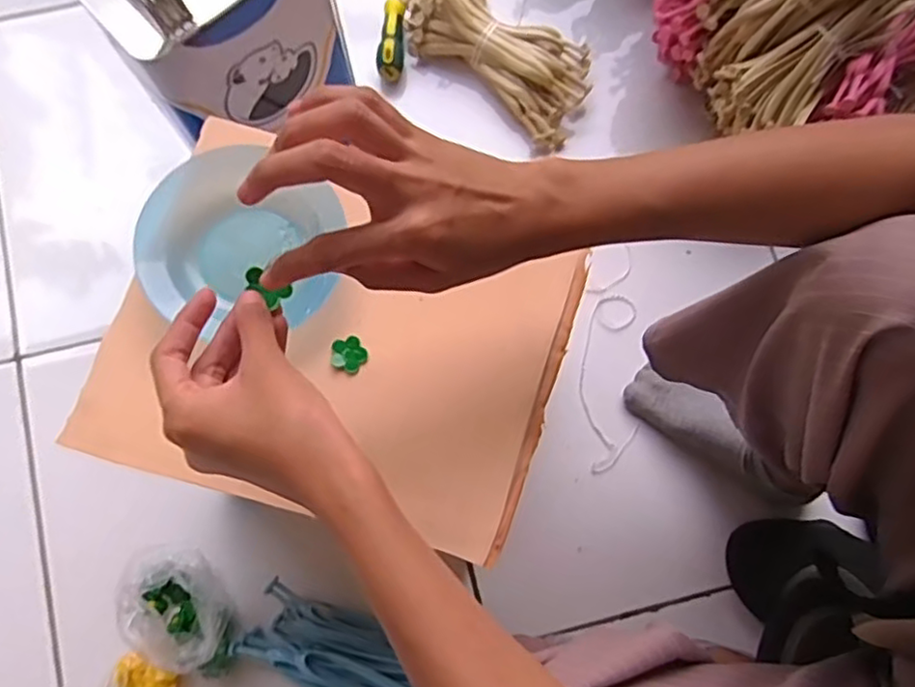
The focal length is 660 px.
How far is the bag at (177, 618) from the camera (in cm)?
58.5
